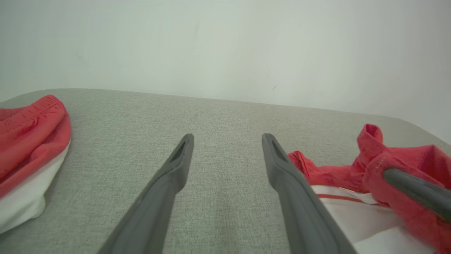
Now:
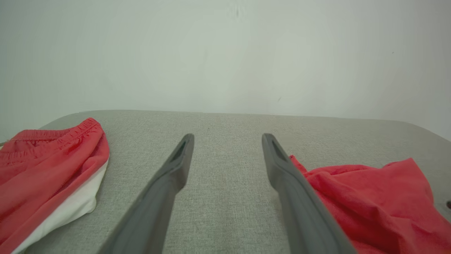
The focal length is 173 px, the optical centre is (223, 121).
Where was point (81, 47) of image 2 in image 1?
[49, 13]
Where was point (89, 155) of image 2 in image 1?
[42, 141]
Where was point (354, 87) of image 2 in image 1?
[350, 80]
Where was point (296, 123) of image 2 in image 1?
[293, 114]
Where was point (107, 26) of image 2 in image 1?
out of view
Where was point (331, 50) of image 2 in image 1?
[332, 38]
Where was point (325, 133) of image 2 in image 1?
[324, 126]
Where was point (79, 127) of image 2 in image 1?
[34, 106]
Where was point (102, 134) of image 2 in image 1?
[64, 115]
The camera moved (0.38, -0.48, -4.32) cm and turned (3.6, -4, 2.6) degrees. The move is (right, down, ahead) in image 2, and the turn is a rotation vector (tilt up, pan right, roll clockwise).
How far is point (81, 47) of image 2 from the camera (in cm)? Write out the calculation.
Match in image 1: (49, 13)
Lens distortion: too large to triangulate
Depth ≈ 47.2 cm
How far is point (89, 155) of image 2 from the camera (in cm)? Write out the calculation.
Match in image 1: (42, 141)
Lens distortion: too large to triangulate
Depth ≈ 22.4 cm
